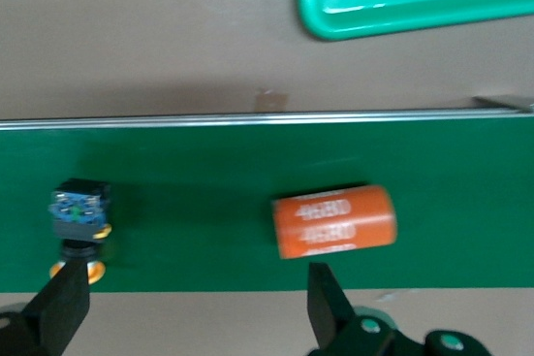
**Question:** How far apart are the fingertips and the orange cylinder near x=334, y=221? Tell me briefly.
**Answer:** The gap between the jaw tips and the orange cylinder near x=334, y=221 is about 140 mm.

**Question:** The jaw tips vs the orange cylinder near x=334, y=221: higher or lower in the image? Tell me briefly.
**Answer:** In the image, the jaw tips appear lower than the orange cylinder near x=334, y=221.

